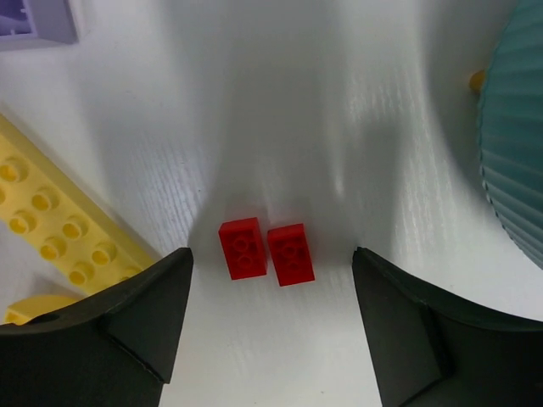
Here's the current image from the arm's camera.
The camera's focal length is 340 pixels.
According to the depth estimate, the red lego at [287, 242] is 14 centimeters from the camera.
